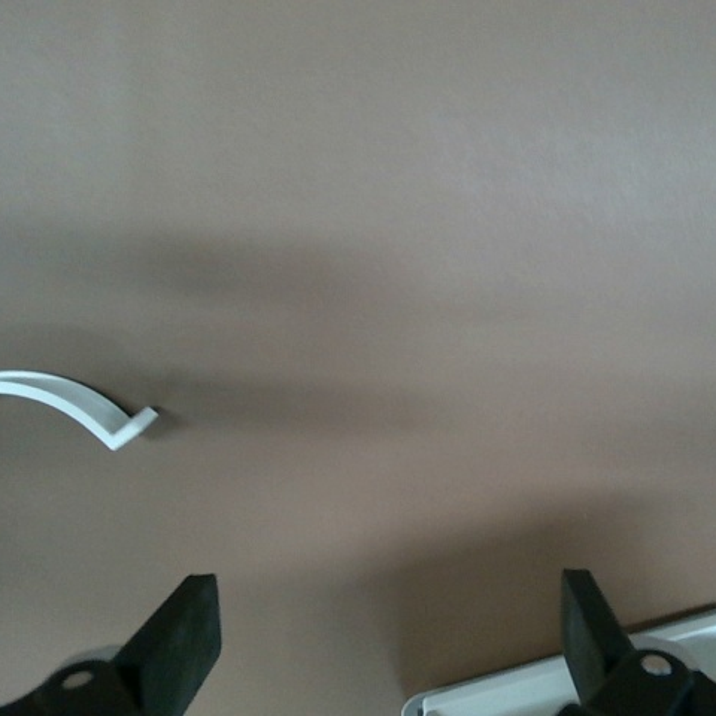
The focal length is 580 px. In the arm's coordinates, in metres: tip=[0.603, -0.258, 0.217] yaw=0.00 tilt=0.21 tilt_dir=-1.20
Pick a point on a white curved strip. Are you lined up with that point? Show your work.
White curved strip: at (94, 410)
Spot straight below the gripper: (385, 363)
Gap right in the image: about -0.180 m
Gap up in the image: about -0.017 m
Image right, in the arm's axes = (cos(yaw), sin(yaw)) = (cos(0.00), sin(0.00)) = (1.000, 0.000)
Image up, in the arm's axes = (-sin(yaw), cos(yaw)) = (0.000, 1.000)
Move = gap right * image right + gap up * image up = -0.180 * (1.000, 0.000) + (-0.017) * (0.000, 1.000) = (-0.180, -0.017) m
New position = tip + move = (0.603, -0.258) + (-0.180, -0.017) = (0.423, -0.275) m
Distance to move = sqrt((-0.180)^2 + (-0.017)^2) = 0.181 m
Lined up (within 0.02 m)? 0.181 >= 0.02, so no
